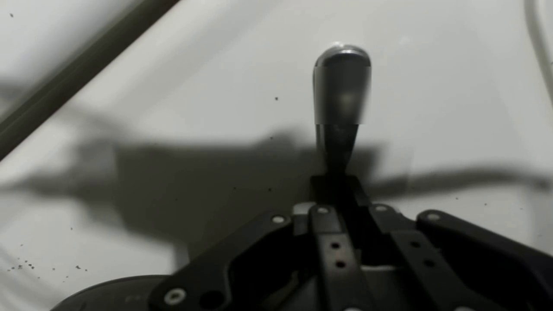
more remote of the metal knife seen at (341, 90) and the spot at pixel (267, 216): the metal knife seen at (341, 90)
the metal knife seen at (341, 90) / the spot at pixel (167, 206) distance: 10.7 cm
measured distance the spot at pixel (328, 239) to the spot at pixel (106, 241): 13.7 cm
the spot at pixel (106, 241) distance from viewpoint: 17.7 cm
the spot at pixel (513, 182) vs the spot at pixel (328, 239) closest: the spot at pixel (328, 239)
the spot at pixel (149, 296) camera range: 8.2 cm
the spot at pixel (167, 206) z-depth: 16.9 cm
camera range to the spot at pixel (76, 268): 18.4 cm
